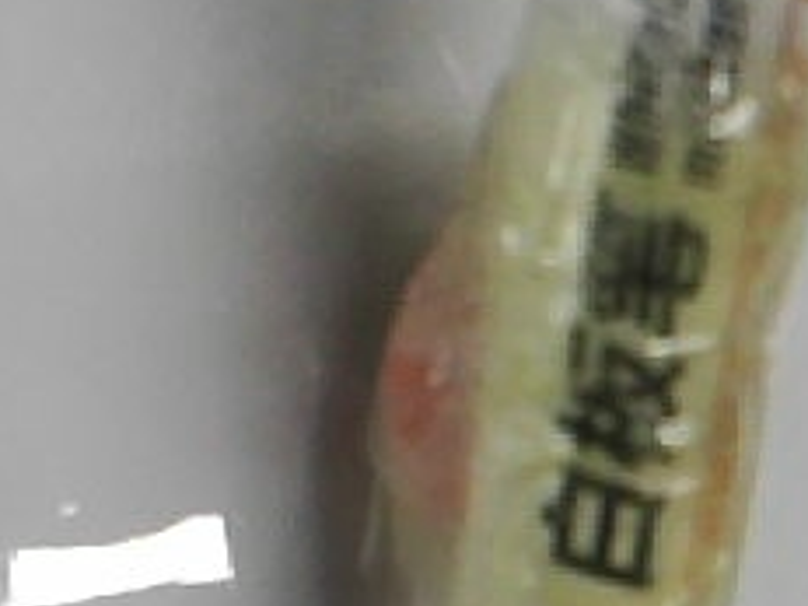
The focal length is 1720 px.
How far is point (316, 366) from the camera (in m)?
0.110
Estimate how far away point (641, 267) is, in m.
0.093
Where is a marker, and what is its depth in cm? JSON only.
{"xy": [571, 373], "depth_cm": 9.5}
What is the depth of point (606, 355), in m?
0.095
